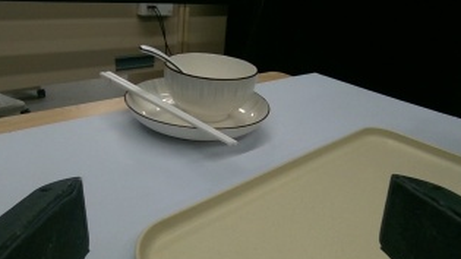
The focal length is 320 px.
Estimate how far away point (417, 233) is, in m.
0.079
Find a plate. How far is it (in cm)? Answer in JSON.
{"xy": [155, 122], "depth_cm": 33.1}
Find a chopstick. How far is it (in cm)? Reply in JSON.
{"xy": [210, 129], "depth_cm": 31.4}
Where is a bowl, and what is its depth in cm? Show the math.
Location: (212, 88)
Edge pixels: (169, 87), (253, 87)
Size in pixels = 253 - 169 = 84 px
True size ≈ 9.8 cm
Distance from the camera = focal length * true size / size in pixels = 320 * 9.8 / 84 = 37.3 cm
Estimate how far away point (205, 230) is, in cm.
23.8
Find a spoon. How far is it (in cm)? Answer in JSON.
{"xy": [147, 49], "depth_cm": 35.6}
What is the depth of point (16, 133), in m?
0.350
